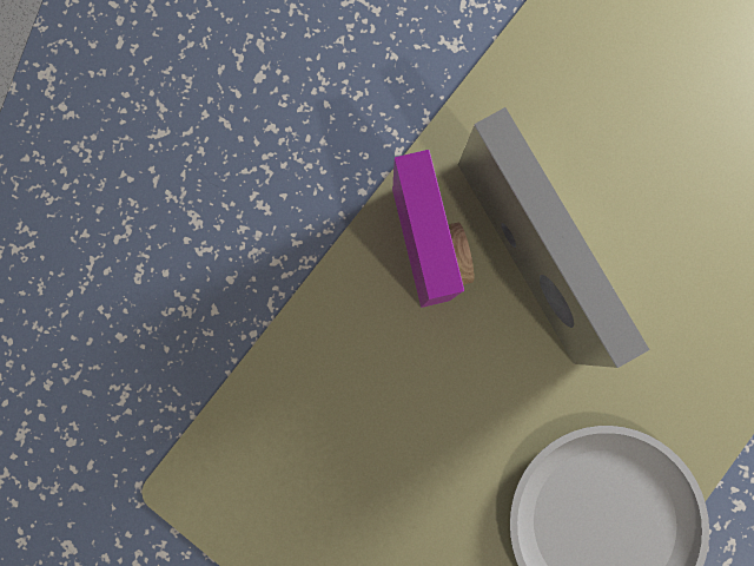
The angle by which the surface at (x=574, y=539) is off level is 0°.
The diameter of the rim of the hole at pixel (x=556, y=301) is 3.8 cm.
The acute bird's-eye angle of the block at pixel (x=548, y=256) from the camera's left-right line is 61°.
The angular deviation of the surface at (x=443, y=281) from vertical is 90°.
